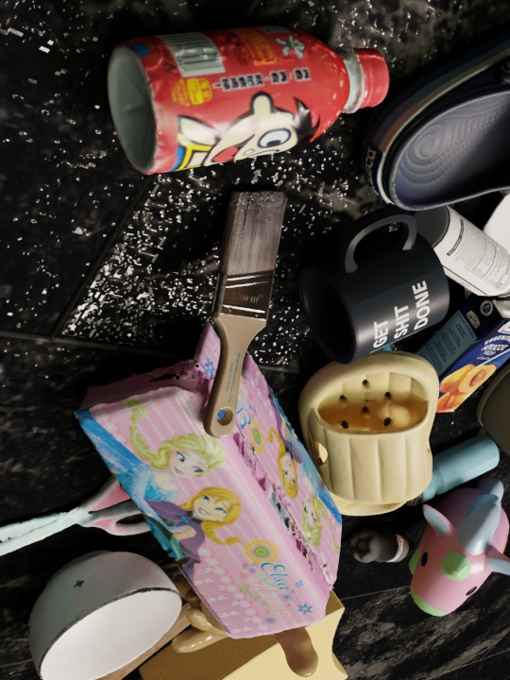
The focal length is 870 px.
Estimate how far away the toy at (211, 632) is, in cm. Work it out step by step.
Edge pixels: (178, 633), (317, 667)
Physical size across the view ≈ 11.7 cm
Size in pixels = √((317 - 178)² + (667 - 633)²) = 143 px
Depth = focal length · physical size / size in pixels = 870 · 11.7 / 143 = 71.2 cm
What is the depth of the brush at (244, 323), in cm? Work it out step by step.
Edge pixels: (258, 190), (221, 436)
Physical size across the view ≈ 14.7 cm
Size in pixels = √((258 - 221)² + (436 - 190)²) = 249 px
Depth = focal length · physical size / size in pixels = 870 · 14.7 / 249 = 51.4 cm
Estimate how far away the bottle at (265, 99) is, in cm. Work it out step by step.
Edge pixels: (109, 110), (389, 79)
Physical size across the view ≈ 13.8 cm
Size in pixels = √((389 - 109)² + (110 - 79)²) = 282 px
Depth = focal length · physical size / size in pixels = 870 · 13.8 / 282 = 42.6 cm
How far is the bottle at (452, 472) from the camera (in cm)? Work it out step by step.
Edge pixels: (415, 501), (499, 460)
Physical size across the view ≈ 9.9 cm
Size in pixels = √((499 - 415)² + (501 - 460)²) = 93 px
Depth = focal length · physical size / size in pixels = 870 · 9.9 / 93 = 92.6 cm
